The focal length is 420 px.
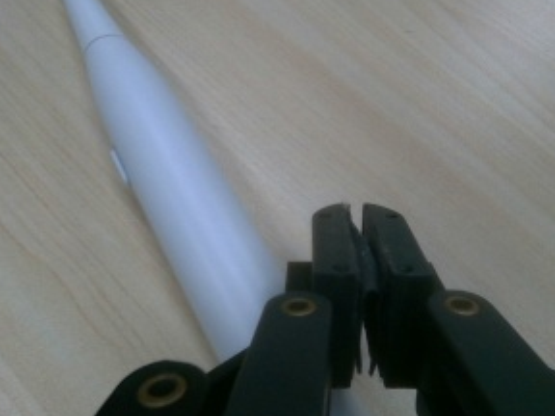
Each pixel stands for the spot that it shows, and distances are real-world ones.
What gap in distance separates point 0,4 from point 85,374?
0.14m

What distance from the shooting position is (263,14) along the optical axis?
0.17 m

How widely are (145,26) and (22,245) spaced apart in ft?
0.30

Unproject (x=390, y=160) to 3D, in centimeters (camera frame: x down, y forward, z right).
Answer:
(-1.7, 14.5, 4.0)

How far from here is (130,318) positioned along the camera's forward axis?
0.13m

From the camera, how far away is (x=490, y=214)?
137 millimetres

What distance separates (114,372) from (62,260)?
38 millimetres

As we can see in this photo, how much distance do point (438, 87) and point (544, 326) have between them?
93mm

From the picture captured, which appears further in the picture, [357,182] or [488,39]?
[488,39]

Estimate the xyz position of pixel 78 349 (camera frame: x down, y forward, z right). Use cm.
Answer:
(4.0, 12.3, -5.6)

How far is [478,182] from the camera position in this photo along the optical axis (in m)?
0.14

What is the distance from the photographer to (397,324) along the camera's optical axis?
0.07m

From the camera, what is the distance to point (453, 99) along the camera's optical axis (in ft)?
0.51

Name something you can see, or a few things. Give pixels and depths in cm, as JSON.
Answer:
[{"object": "toothbrush", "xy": [168, 199], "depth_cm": 10.5}]

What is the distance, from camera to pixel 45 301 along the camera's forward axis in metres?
0.13

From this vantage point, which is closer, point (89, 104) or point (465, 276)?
point (465, 276)

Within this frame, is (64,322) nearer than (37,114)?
Yes

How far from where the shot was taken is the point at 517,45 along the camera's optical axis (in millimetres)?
165
